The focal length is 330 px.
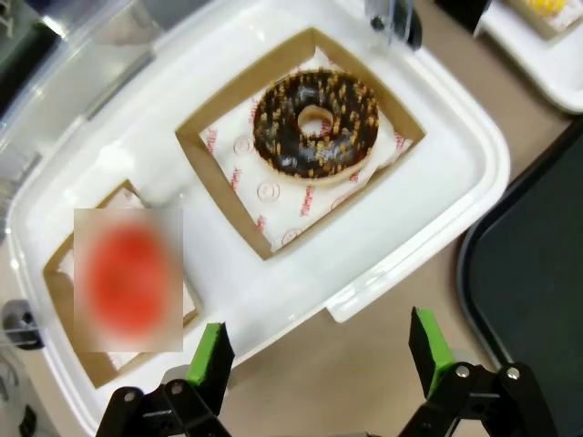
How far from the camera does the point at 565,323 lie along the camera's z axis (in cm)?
19.5

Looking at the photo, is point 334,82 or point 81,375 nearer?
point 334,82

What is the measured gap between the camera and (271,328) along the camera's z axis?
0.767 ft

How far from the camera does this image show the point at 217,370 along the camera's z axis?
11.6cm

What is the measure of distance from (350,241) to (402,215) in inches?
1.66

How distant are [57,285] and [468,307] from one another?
36.6cm

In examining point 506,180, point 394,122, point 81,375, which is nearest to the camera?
point 506,180

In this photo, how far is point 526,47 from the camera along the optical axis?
0.699 feet

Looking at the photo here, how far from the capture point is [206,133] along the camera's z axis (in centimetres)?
26.2

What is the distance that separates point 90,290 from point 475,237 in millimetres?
301

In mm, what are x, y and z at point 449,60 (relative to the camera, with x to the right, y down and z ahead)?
(138, -143, 242)

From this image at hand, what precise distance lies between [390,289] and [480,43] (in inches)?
9.45

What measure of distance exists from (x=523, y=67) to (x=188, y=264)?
33.4 cm

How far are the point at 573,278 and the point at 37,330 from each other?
50.2 cm

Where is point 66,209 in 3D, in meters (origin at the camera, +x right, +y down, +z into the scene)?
(-0.244, -0.015, 0.301)

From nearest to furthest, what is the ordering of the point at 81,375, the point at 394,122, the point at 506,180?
the point at 506,180 → the point at 394,122 → the point at 81,375

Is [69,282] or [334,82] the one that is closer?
[334,82]

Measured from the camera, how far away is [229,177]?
0.260 metres

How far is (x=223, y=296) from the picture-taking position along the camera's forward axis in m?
0.250

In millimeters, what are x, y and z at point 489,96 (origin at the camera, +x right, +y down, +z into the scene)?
(169, -108, 232)

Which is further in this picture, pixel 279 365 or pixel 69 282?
pixel 69 282

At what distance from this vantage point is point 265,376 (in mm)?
237

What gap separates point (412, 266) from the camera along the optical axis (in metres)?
0.209
